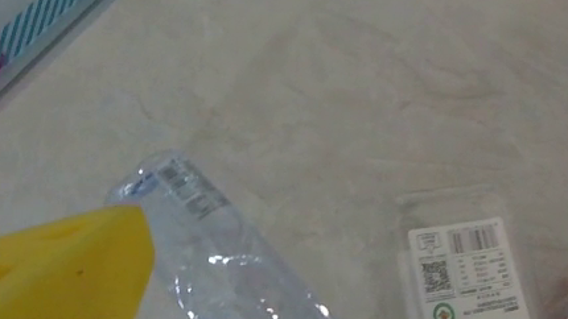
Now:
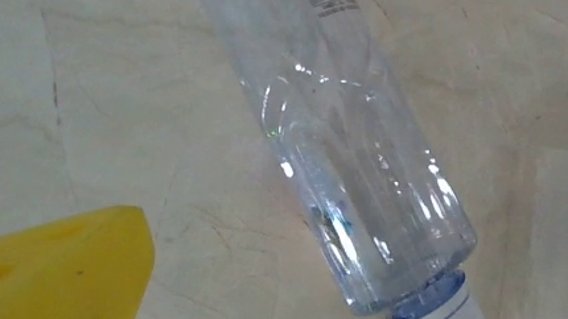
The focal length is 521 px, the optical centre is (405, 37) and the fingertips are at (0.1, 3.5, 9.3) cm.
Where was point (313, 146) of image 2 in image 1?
[226, 312]
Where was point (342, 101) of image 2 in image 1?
[231, 271]
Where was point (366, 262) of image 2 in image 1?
out of view
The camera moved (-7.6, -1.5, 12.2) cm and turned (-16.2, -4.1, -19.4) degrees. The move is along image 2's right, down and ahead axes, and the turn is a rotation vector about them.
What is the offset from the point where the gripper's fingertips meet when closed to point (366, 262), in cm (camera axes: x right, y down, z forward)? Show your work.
Same point in image 1: out of view, so can't triangulate
Estimated depth ≈ 18.0 cm
Right of the camera = (x − centre x) × depth ÷ focal length = (366 − 405) × 18.0 ÷ 521 = -1.3 cm
Down from the camera = (y − centre y) × depth ÷ focal length = (262 − 37) × 18.0 ÷ 521 = 7.8 cm
Offset = (right, down, depth) − fingertips = (-1.3, 7.8, 18.0) − (0.1, 3.5, 9.3) = (-1.4, 4.3, 8.7) cm
Between the fingers? no
